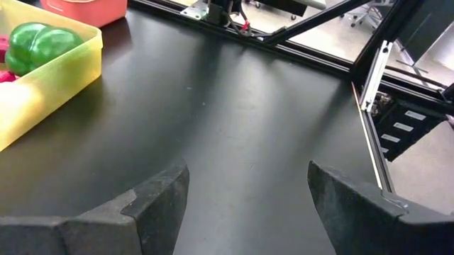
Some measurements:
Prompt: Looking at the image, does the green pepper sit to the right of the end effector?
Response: no

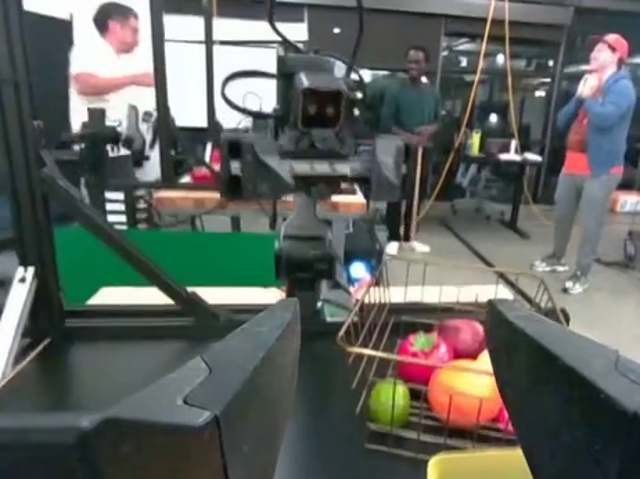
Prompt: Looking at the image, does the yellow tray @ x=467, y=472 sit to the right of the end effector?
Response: yes

